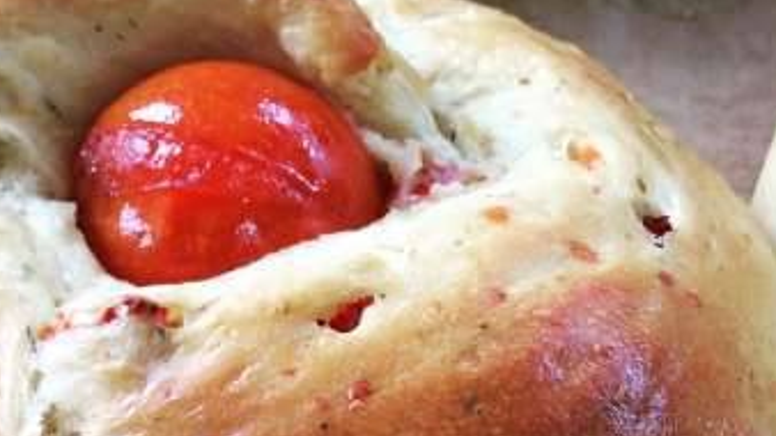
<question>Report the longest visible dimension of the cherry tomato at pixel (219, 173). Report lengths in millimetres.</question>
<answer>approximately 26 mm</answer>
<question>Quick one: depth of the cherry tomato at pixel (219, 173) in millimetres?</question>
<answer>approximately 222 mm</answer>
